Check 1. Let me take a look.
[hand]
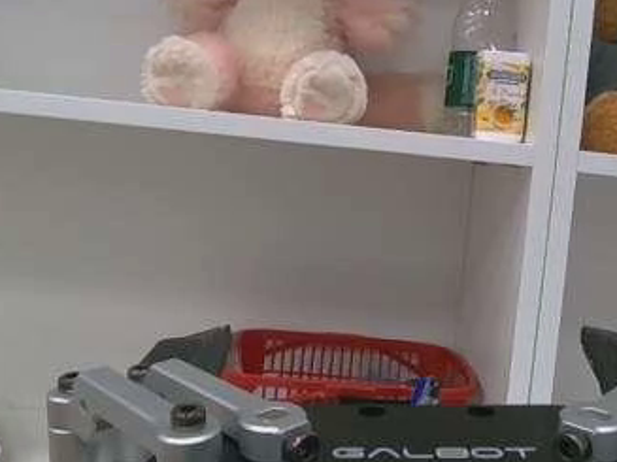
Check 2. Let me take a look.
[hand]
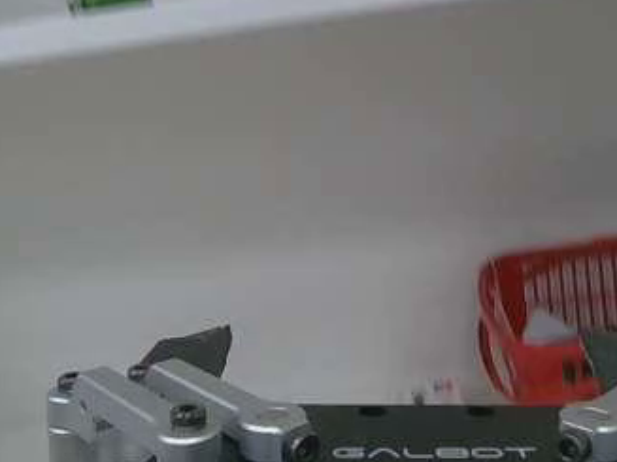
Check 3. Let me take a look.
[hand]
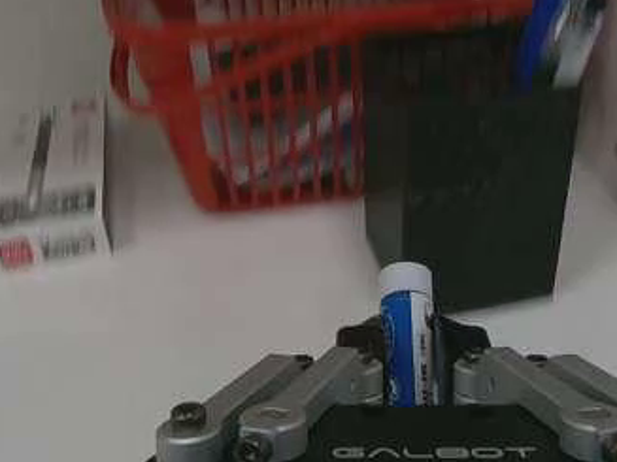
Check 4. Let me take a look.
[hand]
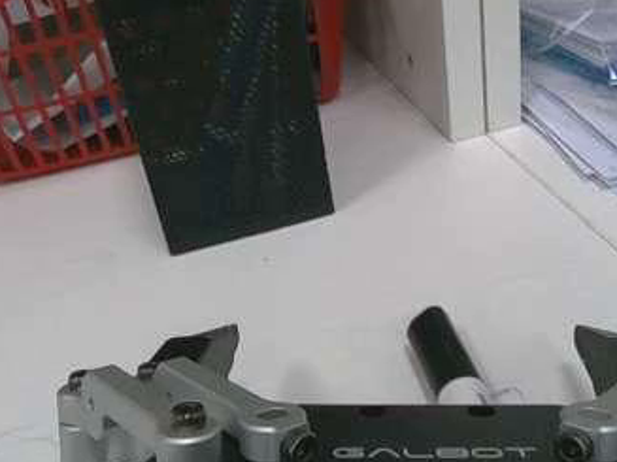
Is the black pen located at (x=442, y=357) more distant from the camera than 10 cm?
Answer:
Yes
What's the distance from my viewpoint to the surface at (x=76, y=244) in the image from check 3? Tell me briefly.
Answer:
I'd estimate 37.4 cm.
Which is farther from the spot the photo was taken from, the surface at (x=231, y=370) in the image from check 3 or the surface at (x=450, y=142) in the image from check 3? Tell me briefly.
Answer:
The surface at (x=231, y=370) in the image from check 3, by depth.
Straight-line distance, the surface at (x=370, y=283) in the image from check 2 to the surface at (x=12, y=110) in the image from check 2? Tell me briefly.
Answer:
Roughly 33.2 cm.
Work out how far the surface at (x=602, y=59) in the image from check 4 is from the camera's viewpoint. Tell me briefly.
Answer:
Maybe 33.7 cm.
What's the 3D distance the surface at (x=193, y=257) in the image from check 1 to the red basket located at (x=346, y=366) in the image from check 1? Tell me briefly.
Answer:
Estimated: 21.1 cm.
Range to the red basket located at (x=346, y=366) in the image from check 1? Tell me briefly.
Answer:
84.7 cm from the camera.
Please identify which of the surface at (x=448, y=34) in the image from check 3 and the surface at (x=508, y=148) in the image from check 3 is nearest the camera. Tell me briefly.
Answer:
Should be the surface at (x=508, y=148) in the image from check 3.
